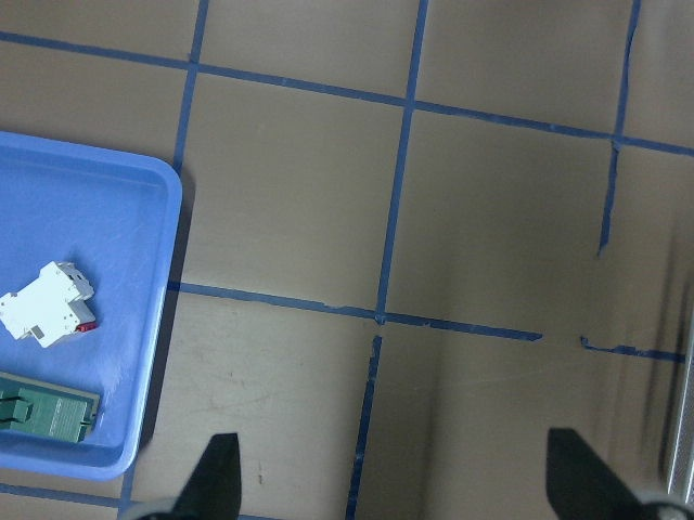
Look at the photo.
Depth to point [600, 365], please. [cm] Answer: Approx. 56.7 cm
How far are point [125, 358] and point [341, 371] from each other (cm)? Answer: Approx. 23.3 cm
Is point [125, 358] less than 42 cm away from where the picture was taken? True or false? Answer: False
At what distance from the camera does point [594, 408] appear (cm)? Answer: Approx. 56.6 cm
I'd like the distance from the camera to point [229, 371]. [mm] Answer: Approx. 548 mm
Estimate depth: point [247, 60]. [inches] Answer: Approx. 21.9 in
